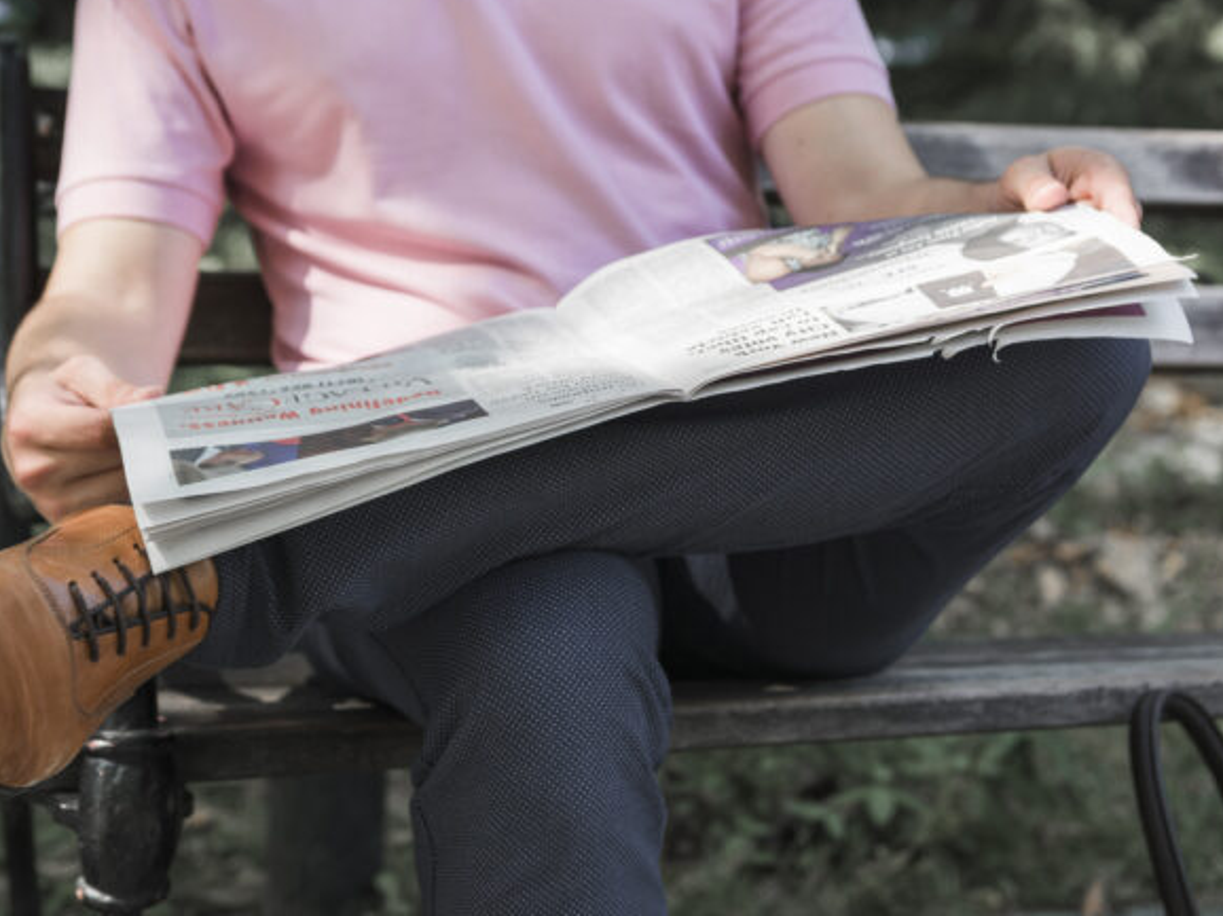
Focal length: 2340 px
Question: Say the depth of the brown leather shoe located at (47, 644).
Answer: 129.8 cm

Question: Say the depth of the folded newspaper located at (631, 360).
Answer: 147.3 cm

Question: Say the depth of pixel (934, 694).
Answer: 173.3 cm

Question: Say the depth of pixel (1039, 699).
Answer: 177.2 cm

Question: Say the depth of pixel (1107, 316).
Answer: 140.3 cm

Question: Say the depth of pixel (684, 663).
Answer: 174.8 cm

